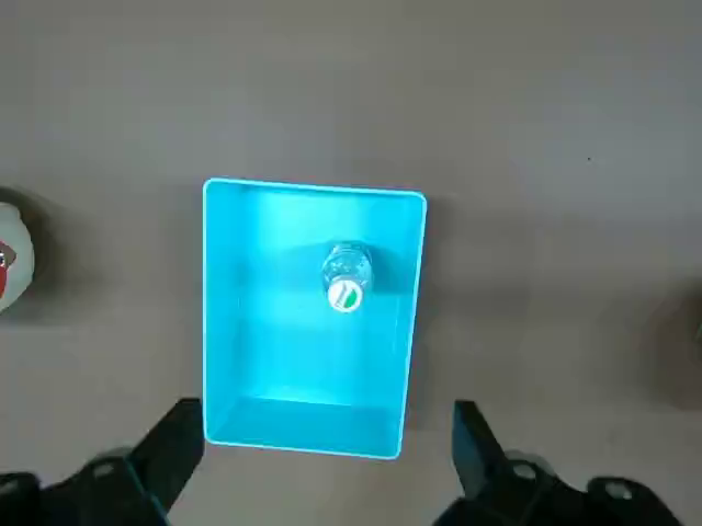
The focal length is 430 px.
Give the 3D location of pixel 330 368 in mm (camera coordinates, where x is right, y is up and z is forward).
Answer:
(-32, -142, 606)

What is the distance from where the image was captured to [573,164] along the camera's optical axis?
538 millimetres

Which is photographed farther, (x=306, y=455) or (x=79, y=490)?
(x=306, y=455)

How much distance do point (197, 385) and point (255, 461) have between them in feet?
0.482

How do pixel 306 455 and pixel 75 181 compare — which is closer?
pixel 75 181

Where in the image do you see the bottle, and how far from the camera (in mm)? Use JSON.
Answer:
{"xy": [349, 277], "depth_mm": 420}

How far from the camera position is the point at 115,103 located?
54.5 cm

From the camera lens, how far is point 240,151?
551 millimetres

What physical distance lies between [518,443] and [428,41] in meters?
0.564

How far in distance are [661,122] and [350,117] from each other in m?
0.387

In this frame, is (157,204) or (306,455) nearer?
(157,204)

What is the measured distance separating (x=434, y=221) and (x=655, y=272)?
30.2 cm

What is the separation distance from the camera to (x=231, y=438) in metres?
0.529

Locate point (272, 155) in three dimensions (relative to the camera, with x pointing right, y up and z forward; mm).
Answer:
(-104, 148, 550)

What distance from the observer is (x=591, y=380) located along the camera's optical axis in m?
0.596

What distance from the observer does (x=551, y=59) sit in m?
0.515

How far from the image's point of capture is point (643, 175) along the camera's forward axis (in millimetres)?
537

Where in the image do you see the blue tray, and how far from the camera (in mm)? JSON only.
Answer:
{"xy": [306, 362], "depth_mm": 606}

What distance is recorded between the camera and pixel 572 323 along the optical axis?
580mm
